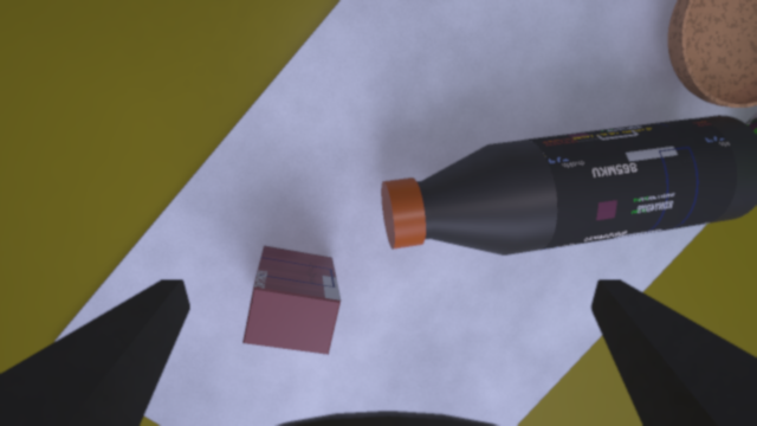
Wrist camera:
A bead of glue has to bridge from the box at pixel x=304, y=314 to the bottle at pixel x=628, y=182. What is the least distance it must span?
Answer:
Around 3 cm.
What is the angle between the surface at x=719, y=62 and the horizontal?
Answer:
Around 0 degrees.
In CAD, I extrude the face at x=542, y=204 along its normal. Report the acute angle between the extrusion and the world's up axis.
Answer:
Around 5 degrees.
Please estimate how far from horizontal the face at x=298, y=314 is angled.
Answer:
Around 0 degrees.
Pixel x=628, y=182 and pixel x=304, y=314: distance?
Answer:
Around 14 cm.
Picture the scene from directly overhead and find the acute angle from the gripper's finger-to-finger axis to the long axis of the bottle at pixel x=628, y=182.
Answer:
Around 6 degrees.
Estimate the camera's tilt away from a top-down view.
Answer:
Around 16 degrees.
